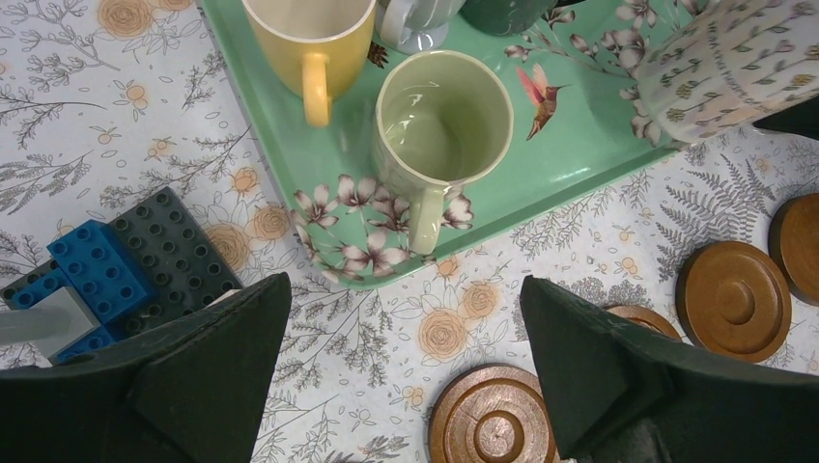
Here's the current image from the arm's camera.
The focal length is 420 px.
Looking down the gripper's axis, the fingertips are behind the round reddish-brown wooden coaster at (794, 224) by 18 centimetres.
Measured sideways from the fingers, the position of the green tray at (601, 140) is 17 centimetres right.
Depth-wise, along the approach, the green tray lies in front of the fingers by 22 centimetres.
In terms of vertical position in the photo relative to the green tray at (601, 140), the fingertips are further down.
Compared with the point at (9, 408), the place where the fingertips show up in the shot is higher.
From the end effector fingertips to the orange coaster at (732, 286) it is 37 centimetres.
